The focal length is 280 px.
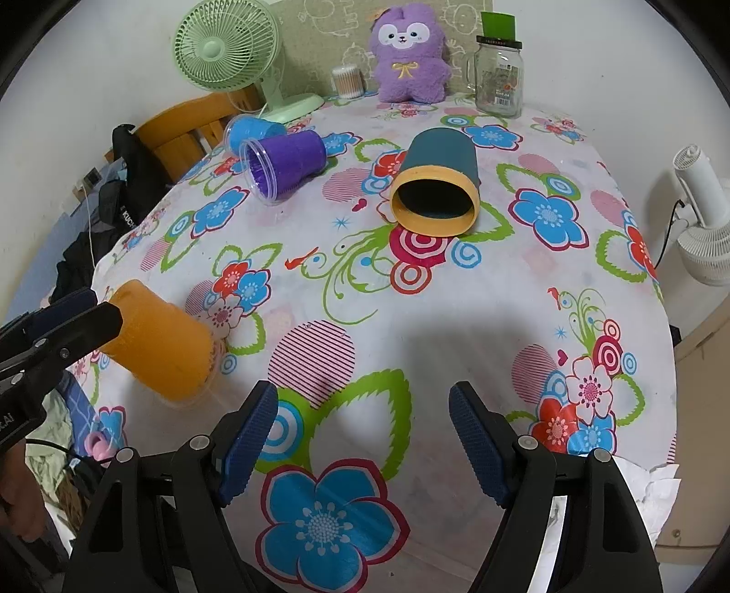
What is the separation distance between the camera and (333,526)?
0.399ft

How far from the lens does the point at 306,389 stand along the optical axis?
0.550 feet

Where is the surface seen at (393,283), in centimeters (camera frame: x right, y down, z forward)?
(2.1, -2.1, 19.7)

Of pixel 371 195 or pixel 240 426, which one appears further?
pixel 371 195

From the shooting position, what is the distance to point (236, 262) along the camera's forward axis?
243 mm

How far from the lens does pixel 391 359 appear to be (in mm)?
168

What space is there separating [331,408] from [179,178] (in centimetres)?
113.5

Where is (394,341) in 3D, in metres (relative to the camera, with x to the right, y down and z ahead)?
(0.020, 0.018, 0.174)

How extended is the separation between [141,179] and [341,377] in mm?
1057

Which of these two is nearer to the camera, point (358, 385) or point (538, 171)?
point (358, 385)

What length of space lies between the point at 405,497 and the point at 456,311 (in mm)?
118

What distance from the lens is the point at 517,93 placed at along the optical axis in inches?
11.24

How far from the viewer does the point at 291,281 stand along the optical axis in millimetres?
216

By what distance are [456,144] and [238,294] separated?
0.222 metres

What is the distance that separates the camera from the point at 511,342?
15.8 cm

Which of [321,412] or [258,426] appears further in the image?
[321,412]

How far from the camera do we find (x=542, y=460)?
0.202 feet
